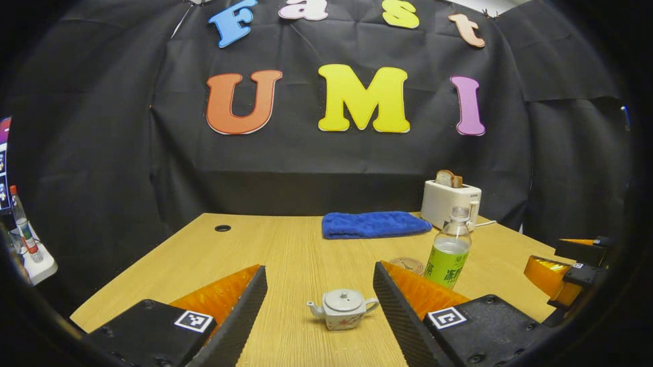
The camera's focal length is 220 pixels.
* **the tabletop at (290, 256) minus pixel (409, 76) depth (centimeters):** -23
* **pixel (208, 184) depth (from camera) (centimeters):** 72
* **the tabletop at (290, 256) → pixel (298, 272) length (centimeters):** 8
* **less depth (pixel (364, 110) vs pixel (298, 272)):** pixel (298, 272)
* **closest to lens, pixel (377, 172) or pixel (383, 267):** pixel (383, 267)
